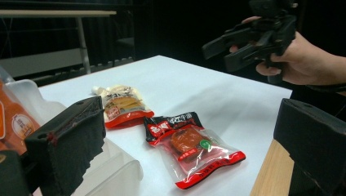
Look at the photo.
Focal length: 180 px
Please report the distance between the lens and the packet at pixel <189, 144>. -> 0.9 ft
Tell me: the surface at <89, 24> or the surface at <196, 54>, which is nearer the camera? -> the surface at <196, 54>
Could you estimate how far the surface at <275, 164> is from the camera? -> 1.0 ft
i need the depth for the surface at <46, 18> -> 5.5 ft
